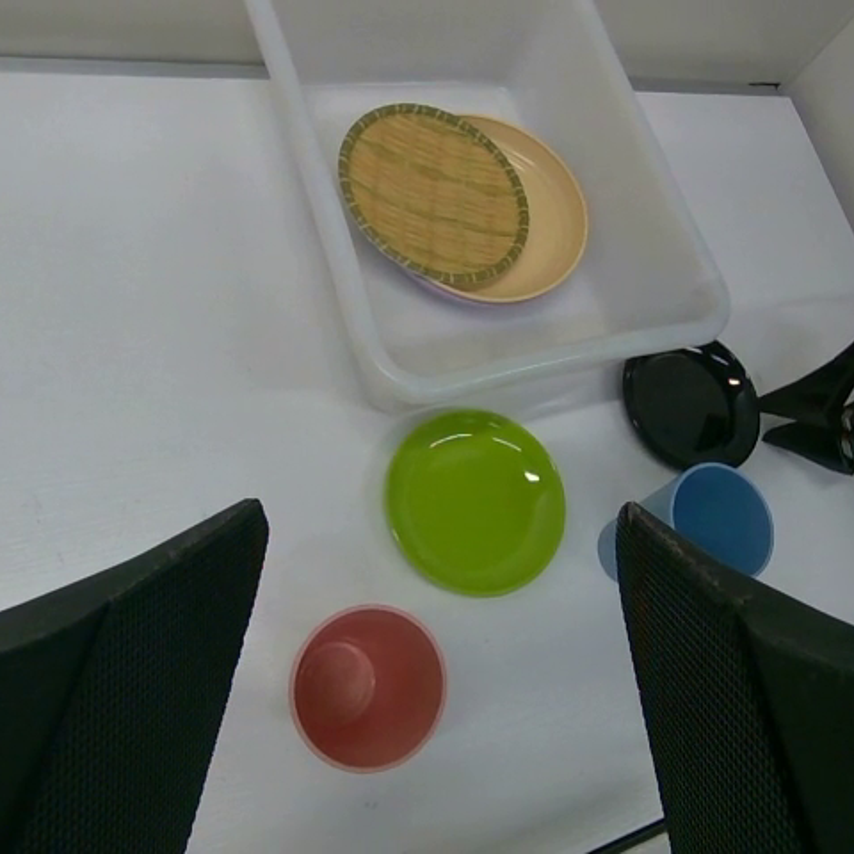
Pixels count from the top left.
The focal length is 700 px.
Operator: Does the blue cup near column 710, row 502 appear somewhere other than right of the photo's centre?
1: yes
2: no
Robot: 2
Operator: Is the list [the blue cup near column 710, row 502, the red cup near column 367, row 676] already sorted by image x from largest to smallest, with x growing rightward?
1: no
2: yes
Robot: 2
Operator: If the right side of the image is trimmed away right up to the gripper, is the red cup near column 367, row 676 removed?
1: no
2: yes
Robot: 1
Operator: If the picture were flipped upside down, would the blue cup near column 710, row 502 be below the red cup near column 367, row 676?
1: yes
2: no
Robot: 1
